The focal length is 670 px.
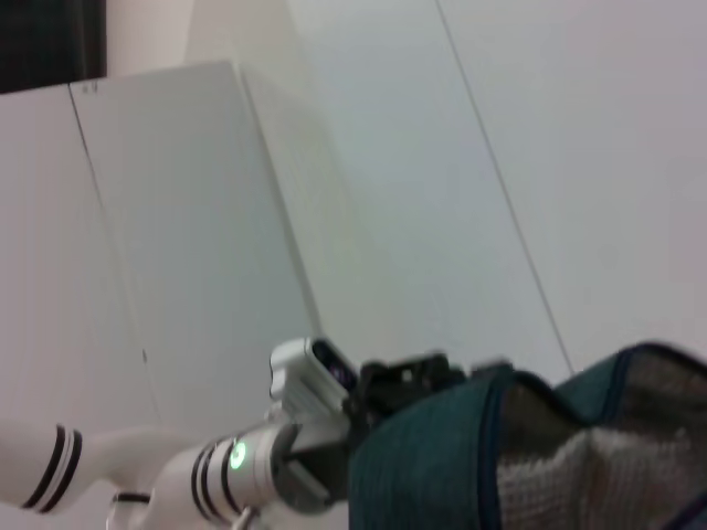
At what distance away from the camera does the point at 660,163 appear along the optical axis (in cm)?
57.4

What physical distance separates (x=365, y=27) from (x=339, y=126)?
0.177 meters

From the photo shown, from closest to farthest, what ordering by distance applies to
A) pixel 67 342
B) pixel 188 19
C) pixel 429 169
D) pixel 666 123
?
pixel 666 123 → pixel 429 169 → pixel 67 342 → pixel 188 19

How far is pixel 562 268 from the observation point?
0.708 meters

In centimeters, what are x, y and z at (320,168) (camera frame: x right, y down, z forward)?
(-7.9, -19.5, 131.3)

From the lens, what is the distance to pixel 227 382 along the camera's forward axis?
1.482 metres

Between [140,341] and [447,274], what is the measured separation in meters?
0.832

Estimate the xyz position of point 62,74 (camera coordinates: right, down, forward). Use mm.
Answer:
(-1669, -1080, 3775)

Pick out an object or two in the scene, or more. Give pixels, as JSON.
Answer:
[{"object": "bag", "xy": [431, 475]}]

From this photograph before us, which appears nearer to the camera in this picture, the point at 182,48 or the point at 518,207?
the point at 518,207

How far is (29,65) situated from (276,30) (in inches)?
119.48

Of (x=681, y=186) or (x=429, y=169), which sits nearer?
(x=681, y=186)

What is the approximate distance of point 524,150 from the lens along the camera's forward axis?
2.355ft

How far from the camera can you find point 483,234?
815mm

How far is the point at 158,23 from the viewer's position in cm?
219.9

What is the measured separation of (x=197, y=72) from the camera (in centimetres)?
159.4

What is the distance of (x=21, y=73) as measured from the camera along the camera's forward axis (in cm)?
378.4

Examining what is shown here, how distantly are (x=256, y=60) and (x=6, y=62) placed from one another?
2947 mm
